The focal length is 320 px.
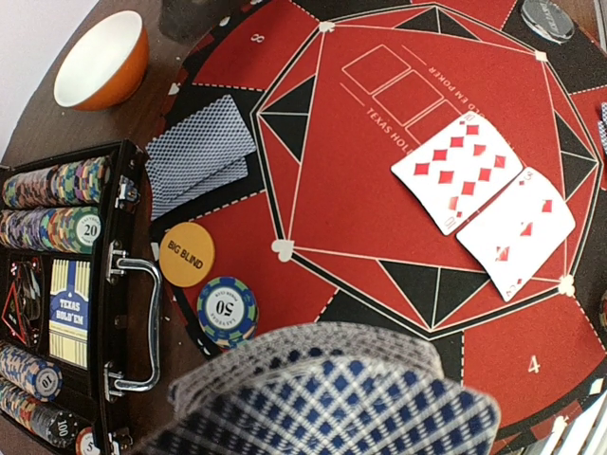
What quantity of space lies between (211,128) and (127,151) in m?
0.074

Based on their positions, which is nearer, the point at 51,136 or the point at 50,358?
the point at 50,358

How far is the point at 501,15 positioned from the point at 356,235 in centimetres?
26.7

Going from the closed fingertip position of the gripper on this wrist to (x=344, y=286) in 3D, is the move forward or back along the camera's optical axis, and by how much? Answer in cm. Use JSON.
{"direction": "forward", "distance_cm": 11.1}

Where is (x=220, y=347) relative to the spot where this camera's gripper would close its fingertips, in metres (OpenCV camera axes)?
(-0.065, 0.025, 0.115)

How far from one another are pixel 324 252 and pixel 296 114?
0.109m

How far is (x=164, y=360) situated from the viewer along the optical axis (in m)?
0.217

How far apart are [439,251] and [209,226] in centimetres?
16.3

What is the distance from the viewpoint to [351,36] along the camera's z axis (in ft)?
0.787

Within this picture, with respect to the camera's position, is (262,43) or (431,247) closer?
(431,247)

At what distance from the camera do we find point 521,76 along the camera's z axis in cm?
21.0

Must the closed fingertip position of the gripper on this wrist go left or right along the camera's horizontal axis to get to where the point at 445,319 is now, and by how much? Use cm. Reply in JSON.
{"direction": "right", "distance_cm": 8.5}

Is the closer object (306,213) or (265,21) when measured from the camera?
(306,213)

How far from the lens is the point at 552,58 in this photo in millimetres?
208

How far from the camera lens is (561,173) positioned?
0.627ft

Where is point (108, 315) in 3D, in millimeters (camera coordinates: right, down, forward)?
(-157, 60, 206)

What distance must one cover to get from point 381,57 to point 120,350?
0.322m

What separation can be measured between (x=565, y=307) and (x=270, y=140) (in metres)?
0.252

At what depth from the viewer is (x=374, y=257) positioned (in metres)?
0.205

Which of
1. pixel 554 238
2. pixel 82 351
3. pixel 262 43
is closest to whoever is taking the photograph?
pixel 554 238

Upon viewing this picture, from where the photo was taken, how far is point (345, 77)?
0.762 feet

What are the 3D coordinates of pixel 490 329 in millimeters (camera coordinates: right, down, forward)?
(118, 61, 183)

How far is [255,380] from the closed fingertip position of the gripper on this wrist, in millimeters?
58

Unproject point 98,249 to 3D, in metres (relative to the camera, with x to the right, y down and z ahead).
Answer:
(-0.162, 0.010, 0.204)

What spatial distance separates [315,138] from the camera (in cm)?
22.6

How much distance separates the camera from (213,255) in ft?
0.723

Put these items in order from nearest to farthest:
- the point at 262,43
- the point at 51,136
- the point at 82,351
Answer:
1. the point at 82,351
2. the point at 262,43
3. the point at 51,136
